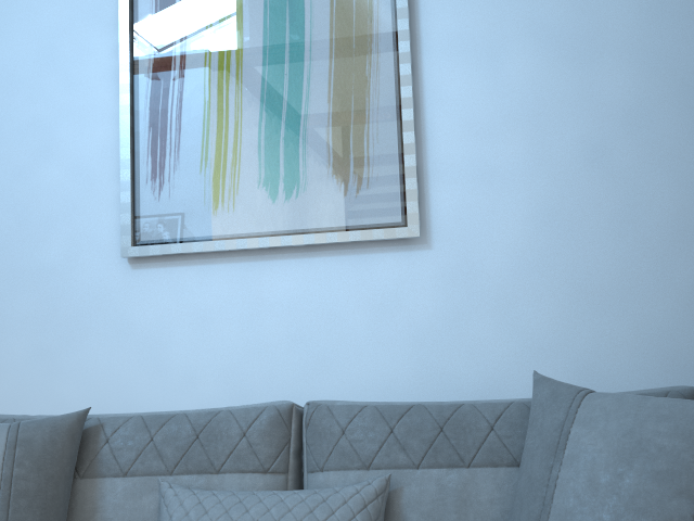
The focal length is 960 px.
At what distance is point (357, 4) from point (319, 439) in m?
1.43

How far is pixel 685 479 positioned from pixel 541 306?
1.08 metres

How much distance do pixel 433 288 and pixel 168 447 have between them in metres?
0.97

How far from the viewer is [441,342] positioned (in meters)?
2.89

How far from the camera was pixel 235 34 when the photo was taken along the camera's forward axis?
3.10 m

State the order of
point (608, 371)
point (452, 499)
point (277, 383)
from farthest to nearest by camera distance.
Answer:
point (277, 383)
point (608, 371)
point (452, 499)

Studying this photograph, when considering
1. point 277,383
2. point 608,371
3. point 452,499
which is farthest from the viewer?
point 277,383

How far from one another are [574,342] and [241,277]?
1.04m

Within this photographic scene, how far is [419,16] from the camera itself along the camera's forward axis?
119 inches

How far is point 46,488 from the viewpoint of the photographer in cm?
222

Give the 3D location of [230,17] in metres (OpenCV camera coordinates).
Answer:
(-0.38, -0.79, 3.11)

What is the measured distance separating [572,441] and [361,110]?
4.56 feet

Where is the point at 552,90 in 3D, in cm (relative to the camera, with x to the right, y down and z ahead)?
(62, -52, 290)

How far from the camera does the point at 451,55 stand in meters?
2.98

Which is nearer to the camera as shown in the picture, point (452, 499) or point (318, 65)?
point (452, 499)

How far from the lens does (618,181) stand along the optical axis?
283 centimetres

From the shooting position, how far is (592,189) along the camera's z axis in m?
2.85

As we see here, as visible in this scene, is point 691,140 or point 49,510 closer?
point 49,510

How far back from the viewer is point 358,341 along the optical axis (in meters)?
2.94

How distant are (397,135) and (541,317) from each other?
0.70 meters

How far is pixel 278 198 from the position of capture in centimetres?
301

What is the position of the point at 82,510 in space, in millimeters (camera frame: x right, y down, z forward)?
(-633, 599, 2328)

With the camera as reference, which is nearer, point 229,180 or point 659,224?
point 659,224
